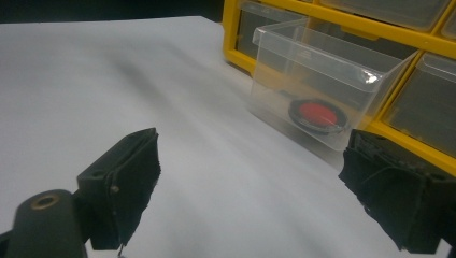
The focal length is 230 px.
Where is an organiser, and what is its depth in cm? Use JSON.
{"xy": [318, 90], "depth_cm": 20.7}
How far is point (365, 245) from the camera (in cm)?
17.0
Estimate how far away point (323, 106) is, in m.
0.212
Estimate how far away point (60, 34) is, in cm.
41.5
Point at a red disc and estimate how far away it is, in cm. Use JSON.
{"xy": [317, 114], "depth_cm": 22.0}
